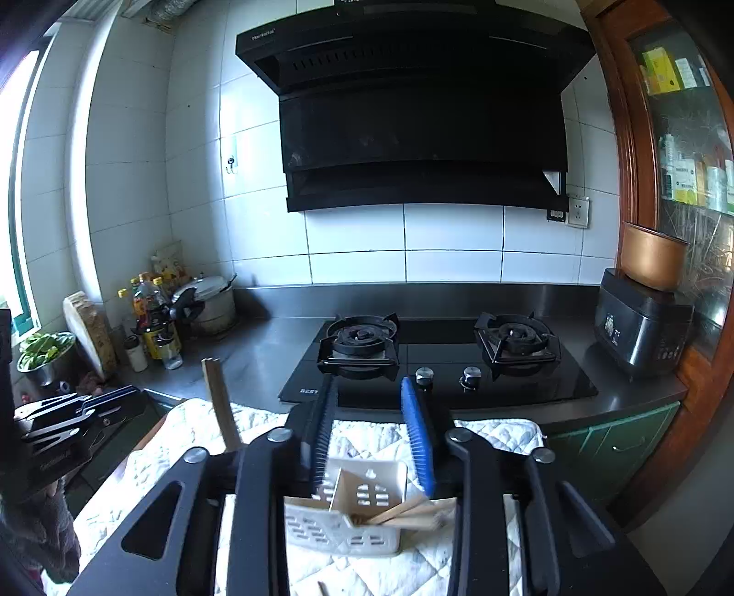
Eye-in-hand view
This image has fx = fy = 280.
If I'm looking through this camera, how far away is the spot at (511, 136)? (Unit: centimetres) 62.0 centimeters
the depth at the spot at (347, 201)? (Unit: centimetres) 80.1 centimeters
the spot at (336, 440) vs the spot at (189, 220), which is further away the spot at (189, 220)
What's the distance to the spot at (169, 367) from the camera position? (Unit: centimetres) 71.3 centimeters
